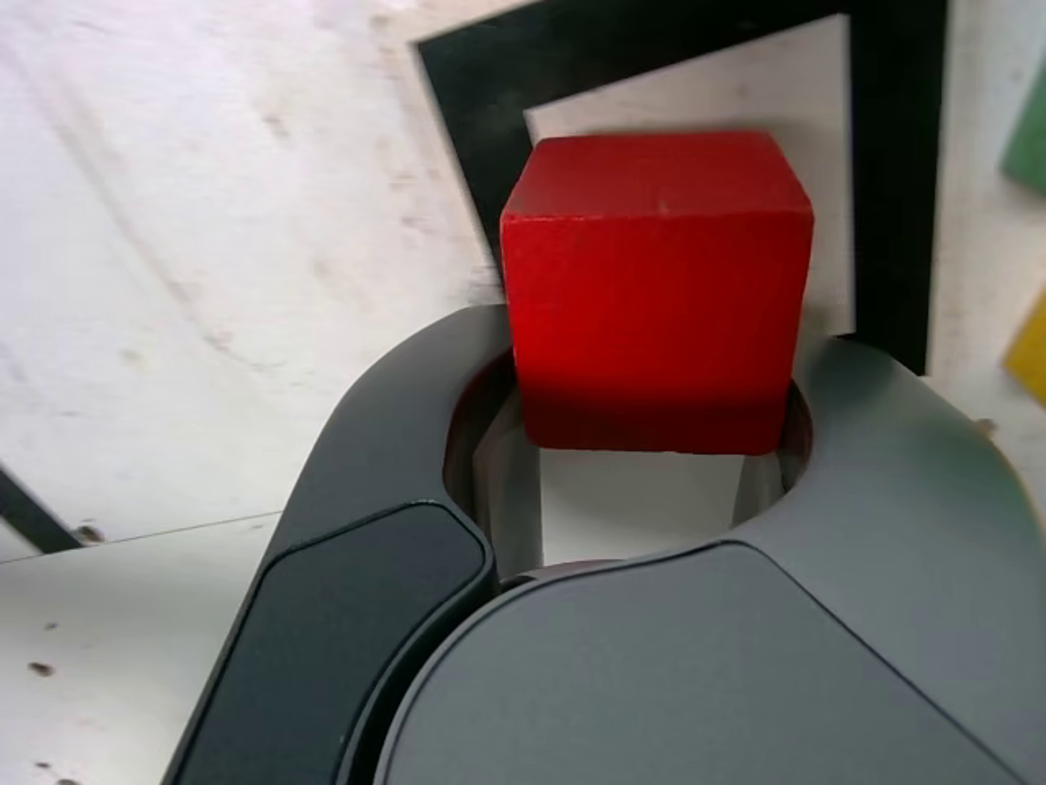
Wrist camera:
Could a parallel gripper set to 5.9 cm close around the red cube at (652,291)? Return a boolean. true
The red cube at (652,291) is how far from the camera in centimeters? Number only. 8.7
